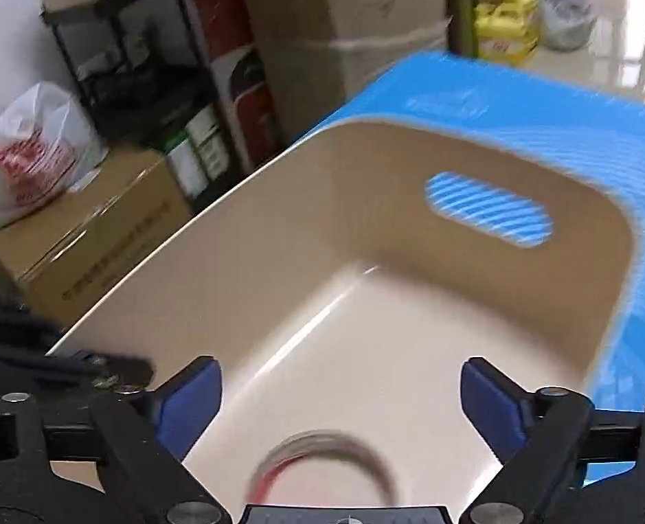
20 cm — is the blurred tape roll at (x=325, y=468) closer than that to the camera? Answer yes or no. -> No.
For this image, is the bin at (x=579, y=262) less than 40 cm away from the camera? Answer yes or no. -> Yes.
Depth-wise, which is further back, point (x=385, y=246) or point (x=16, y=312)? -> Point (x=385, y=246).
what is distance between the blurred tape roll at (x=325, y=468) and point (x=389, y=365)
[cm] No need to be exact. -> 8 cm or so.
Looking at this photo, what's the depth of point (x=389, y=365) in cm? No need to be exact. -> The depth is 32 cm.
depth from camera for point (x=643, y=40)
[cm] No need to be exact. -> Roughly 150 cm.
Report the depth value at point (x=573, y=347). [cm] No need to be exact. -> 27 cm.
please estimate depth for point (x=41, y=73)
[cm] No need to be exact. -> Point (x=41, y=73) sits about 103 cm away.
